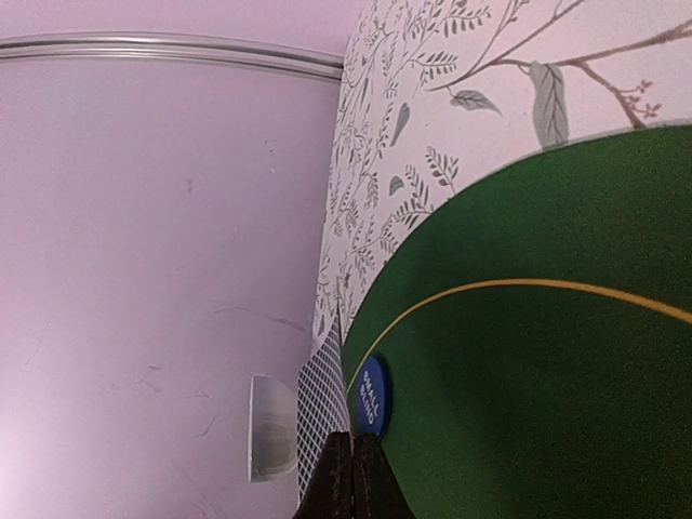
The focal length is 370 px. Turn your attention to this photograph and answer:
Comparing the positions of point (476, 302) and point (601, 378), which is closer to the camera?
point (601, 378)

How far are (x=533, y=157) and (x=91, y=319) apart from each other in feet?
1.695

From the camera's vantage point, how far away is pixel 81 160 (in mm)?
404

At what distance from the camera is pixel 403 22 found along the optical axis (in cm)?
22.2

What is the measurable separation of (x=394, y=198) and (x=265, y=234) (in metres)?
0.290

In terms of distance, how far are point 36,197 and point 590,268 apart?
0.589 metres

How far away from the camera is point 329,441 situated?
0.084 m

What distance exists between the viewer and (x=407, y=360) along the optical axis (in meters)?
0.163

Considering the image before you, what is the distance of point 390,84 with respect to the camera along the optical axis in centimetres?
23.7

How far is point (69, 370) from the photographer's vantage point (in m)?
0.394

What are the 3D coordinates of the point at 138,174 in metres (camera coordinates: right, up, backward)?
(-0.276, 0.109, -0.426)

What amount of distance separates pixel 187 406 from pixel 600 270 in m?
0.499

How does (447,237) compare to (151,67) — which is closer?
(447,237)

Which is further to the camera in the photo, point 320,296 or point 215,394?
point 215,394

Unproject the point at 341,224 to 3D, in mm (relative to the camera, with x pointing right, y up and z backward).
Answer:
(-6, 30, -336)

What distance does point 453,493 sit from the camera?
0.108 m

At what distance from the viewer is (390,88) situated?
236 mm
